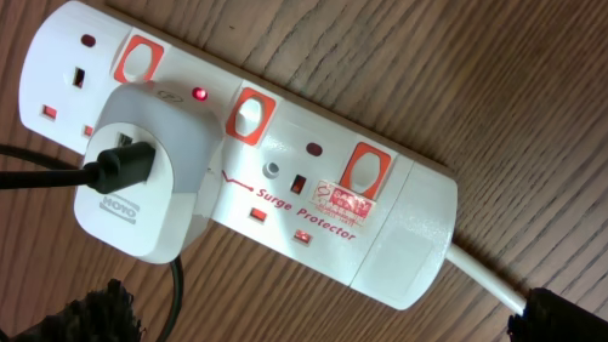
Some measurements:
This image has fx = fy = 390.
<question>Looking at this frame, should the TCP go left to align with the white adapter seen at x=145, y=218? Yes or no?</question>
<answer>yes</answer>
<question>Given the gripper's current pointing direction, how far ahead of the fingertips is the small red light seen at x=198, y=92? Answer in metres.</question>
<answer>About 0.094m.</answer>
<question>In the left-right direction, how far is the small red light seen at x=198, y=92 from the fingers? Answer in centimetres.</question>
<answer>Maybe 5.9cm left.</answer>
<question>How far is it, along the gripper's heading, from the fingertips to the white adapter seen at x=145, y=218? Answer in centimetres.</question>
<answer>5.4cm forward.</answer>
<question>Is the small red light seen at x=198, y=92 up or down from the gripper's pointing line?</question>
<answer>You'd move up.</answer>
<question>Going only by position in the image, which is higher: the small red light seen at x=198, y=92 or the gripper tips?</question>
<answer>In the image, the small red light seen at x=198, y=92 appears higher than the gripper tips.</answer>
